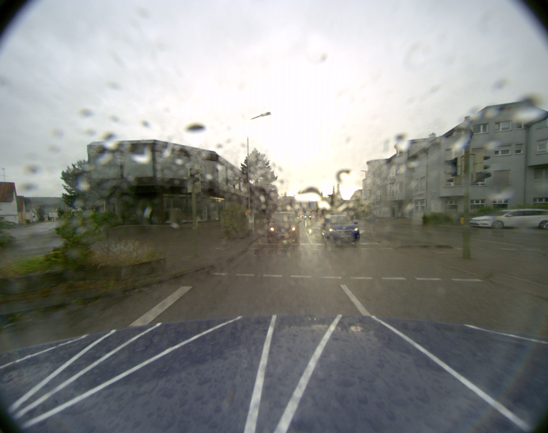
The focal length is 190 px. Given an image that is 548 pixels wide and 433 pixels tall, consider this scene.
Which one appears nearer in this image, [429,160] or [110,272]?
[110,272]

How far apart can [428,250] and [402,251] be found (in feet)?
3.20

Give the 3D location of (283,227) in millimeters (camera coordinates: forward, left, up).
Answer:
(10619, -479, -490)

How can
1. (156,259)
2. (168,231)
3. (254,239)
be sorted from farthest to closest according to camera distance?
(168,231)
(254,239)
(156,259)

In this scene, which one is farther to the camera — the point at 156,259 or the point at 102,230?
the point at 156,259

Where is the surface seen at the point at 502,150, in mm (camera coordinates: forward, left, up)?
(21994, -25990, 7792)

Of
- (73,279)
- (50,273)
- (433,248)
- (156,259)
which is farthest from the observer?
(433,248)

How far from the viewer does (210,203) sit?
2025 centimetres

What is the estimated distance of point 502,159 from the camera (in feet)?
72.0

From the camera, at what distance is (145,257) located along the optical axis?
510cm

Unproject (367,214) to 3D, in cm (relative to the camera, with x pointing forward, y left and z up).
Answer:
(5035, -2417, 95)

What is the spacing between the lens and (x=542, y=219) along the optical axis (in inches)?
550

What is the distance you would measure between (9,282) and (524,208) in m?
31.8

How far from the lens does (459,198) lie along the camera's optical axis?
23348mm

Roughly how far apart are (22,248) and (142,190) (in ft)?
24.6

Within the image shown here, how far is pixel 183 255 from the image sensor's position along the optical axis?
752 cm

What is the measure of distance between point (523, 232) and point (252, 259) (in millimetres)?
18176

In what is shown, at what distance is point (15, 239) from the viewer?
928cm

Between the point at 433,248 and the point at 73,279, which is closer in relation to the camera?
the point at 73,279

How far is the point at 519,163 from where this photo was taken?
21.5 m

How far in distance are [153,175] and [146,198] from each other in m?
2.64

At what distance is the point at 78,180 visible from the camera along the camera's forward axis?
23078 mm

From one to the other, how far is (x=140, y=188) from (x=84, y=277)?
45.6 ft
